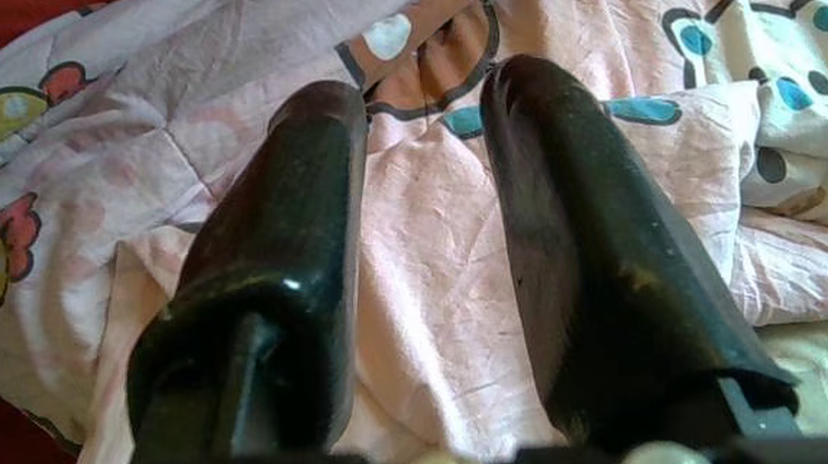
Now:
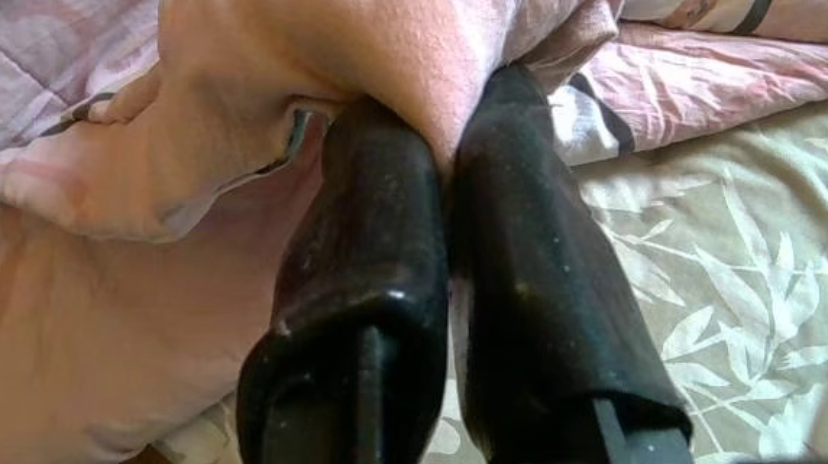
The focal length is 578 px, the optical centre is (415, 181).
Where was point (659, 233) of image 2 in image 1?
hidden
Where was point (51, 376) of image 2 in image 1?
hidden
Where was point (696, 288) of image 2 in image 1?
out of view
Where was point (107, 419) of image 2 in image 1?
out of view
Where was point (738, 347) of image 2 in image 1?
out of view
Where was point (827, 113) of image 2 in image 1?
out of view
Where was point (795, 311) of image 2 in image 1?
out of view
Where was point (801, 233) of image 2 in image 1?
out of view
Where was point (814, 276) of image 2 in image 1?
out of view
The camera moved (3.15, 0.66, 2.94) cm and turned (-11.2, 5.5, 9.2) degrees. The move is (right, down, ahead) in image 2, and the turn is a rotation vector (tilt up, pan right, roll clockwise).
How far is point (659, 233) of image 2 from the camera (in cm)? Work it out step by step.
Same point in image 1: hidden, so can't triangulate
Estimated depth: about 32.7 cm
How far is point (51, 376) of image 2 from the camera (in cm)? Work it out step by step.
Same point in image 1: hidden, so can't triangulate
Estimated depth: about 28.6 cm
